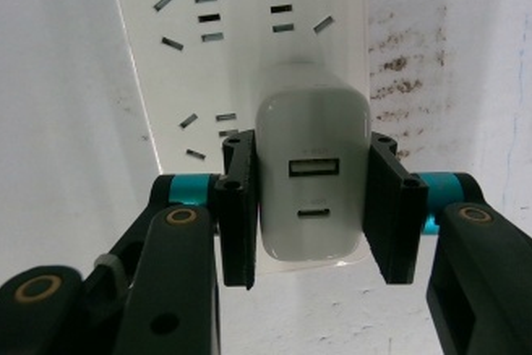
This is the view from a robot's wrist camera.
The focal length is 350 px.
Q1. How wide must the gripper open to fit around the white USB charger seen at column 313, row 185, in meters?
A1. Roughly 0.029 m

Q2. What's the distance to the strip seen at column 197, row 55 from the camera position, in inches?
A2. Roughly 5.0 in

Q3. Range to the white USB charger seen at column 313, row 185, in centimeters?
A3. Roughly 9.6 cm

